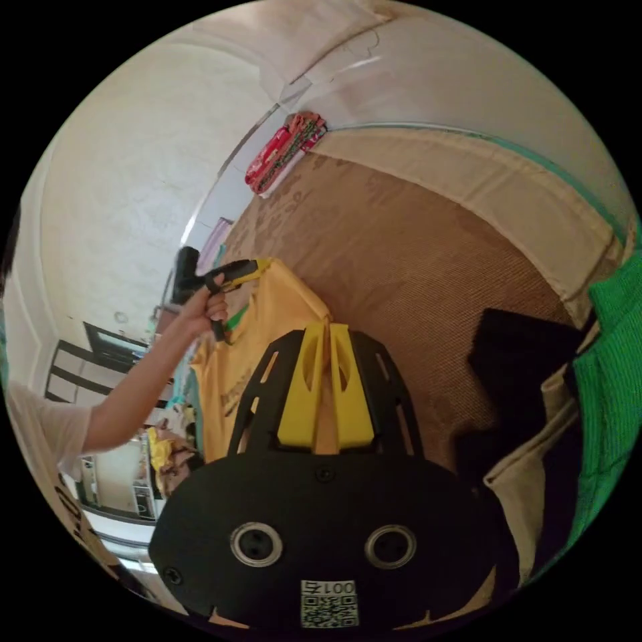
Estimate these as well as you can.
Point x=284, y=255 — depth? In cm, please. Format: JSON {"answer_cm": 46.4}
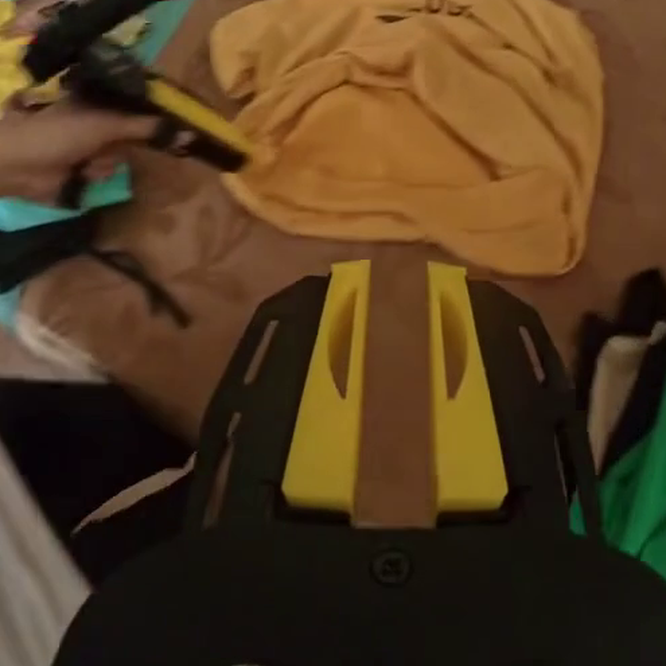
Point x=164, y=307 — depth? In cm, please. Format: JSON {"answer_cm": 48.8}
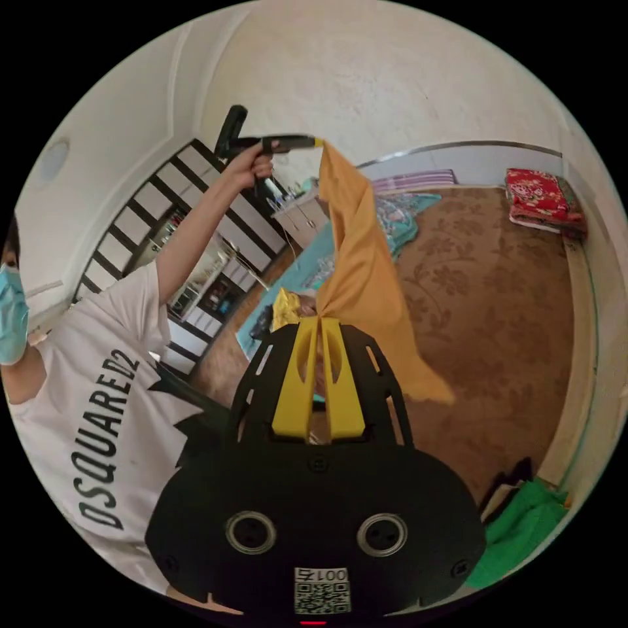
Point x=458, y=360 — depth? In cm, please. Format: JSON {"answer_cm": 56.6}
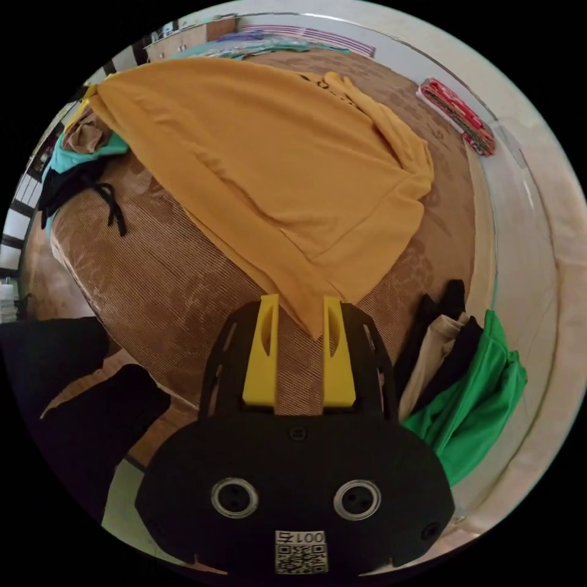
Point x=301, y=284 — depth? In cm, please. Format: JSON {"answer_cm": 21.4}
